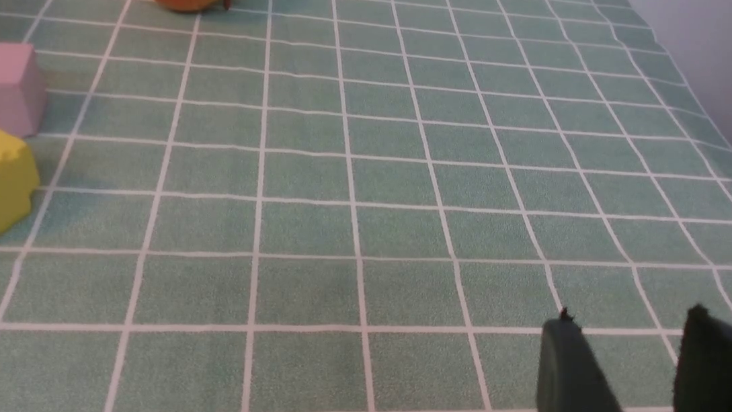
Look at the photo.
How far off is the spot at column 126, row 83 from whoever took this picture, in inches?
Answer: The camera is 14.5 in from the spot at column 126, row 83.
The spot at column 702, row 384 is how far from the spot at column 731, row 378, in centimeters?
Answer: They're about 1.0 cm apart.
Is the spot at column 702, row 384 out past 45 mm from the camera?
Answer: Yes
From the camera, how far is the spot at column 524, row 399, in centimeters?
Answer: The camera is 24.9 cm from the spot at column 524, row 399.
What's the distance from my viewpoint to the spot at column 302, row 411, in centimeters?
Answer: 23.2 cm from the camera.
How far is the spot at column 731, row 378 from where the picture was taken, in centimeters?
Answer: Looks like 8.9 cm.
